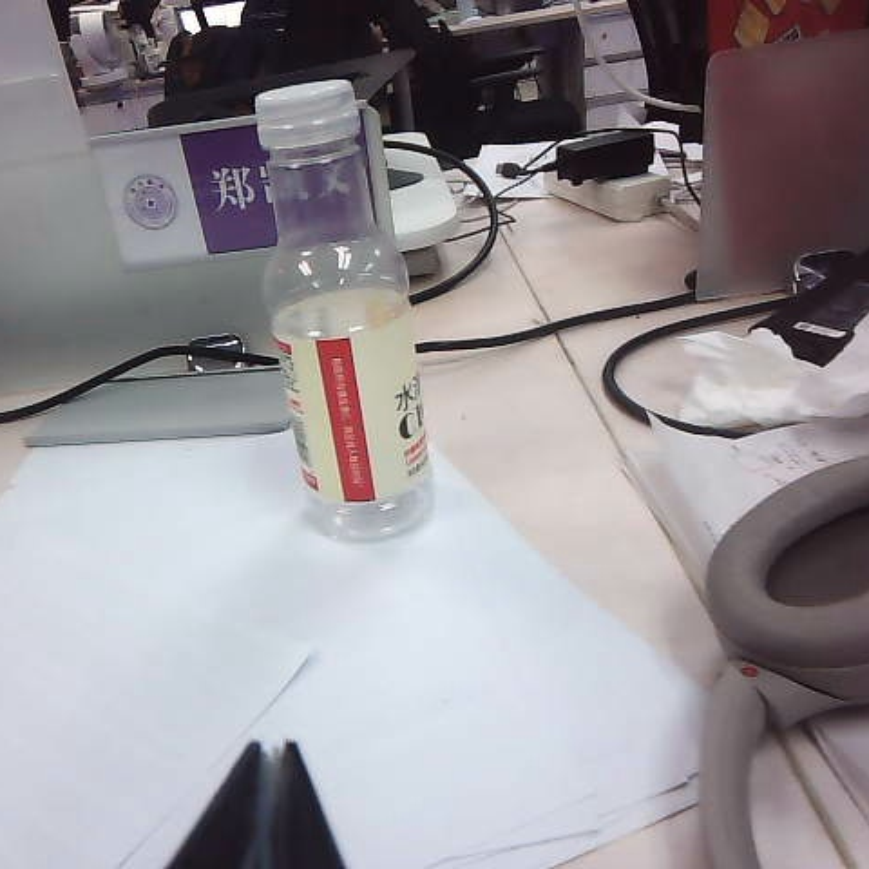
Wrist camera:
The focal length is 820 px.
| required jaw opening for the bottle | 6.1 centimetres |
| the bottle len | 20.0 centimetres |
